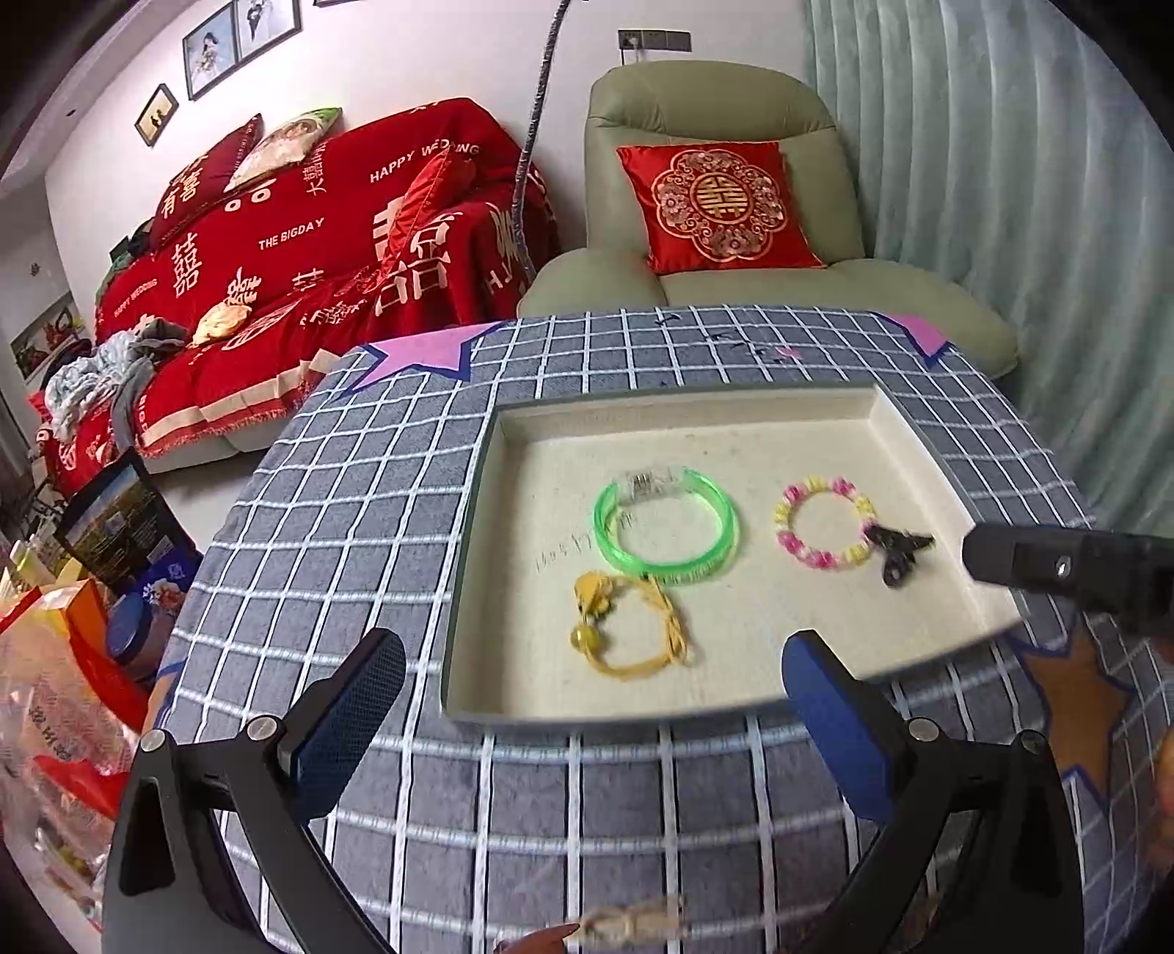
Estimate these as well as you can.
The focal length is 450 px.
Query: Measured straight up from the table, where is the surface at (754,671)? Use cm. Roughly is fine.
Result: 0 cm
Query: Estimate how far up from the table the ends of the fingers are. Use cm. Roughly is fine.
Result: 8 cm
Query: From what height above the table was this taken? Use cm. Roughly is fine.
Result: 20 cm
